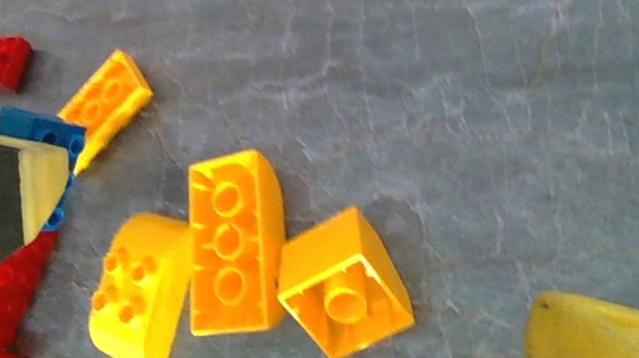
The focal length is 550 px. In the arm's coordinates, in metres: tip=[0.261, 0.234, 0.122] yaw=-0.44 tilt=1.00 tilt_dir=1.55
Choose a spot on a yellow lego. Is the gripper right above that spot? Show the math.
Yellow lego: pixel (342, 289)
Spot straight below the gripper: (428, 334)
Offset right in the image ≈ -0.018 m
Offset up in the image ≈ 0.013 m
Image right, in the arm's axes = (cos(yaw), sin(yaw)) = (cos(-0.44), sin(-0.44)) = (0.905, -0.426)
Image up, in the arm's axes = (-sin(yaw), cos(yaw)) = (0.426, 0.905)
Move = offset right · image right + offset up · image up = -0.018 · (0.905, -0.426) + 0.013 · (0.426, 0.905) = (-0.011, 0.019) m
New position = tip + move = (0.261, 0.234) + (-0.011, 0.019) = (0.250, 0.253) m
Length of the move = √((-0.011)² + 0.019²) = 0.022 m
Lined up (within 0.02 m)? 0.022 ≥ 0.02, so no
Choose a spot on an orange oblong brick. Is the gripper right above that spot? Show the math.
Orange oblong brick: pixel (115, 91)
Spot straight below the gripper: (428, 334)
Offset right in the image ≈ -0.140 m
Offset up in the image ≈ 0.119 m
Image right, in the arm's axes = (cos(yaw), sin(yaw)) = (cos(-0.44), sin(-0.44)) = (0.905, -0.426)
Image up, in the arm's axes = (-sin(yaw), cos(yaw)) = (0.426, 0.905)
Move = offset right · image right + offset up · image up = -0.140 · (0.905, -0.426) + 0.119 · (0.426, 0.905) = (-0.076, 0.167) m
New position = tip + move = (0.261, 0.234) + (-0.076, 0.167) = (0.185, 0.401) m
Length of the move = √((-0.076)² + 0.167²) = 0.183 m
Lined up (within 0.02 m)? 0.183 ≥ 0.02, so no
